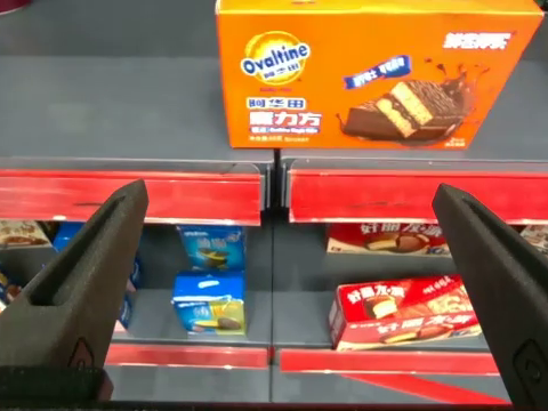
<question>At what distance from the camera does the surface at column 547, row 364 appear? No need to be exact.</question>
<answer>roughly 7 centimetres</answer>
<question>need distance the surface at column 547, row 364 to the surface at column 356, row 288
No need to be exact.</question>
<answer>roughly 49 centimetres</answer>
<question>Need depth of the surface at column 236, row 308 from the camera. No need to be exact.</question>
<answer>roughly 54 centimetres</answer>
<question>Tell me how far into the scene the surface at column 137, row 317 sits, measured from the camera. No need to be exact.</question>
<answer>roughly 63 centimetres</answer>
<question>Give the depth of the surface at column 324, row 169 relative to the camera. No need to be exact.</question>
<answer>roughly 28 centimetres</answer>
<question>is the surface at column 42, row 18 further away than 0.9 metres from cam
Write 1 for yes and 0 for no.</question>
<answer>0</answer>
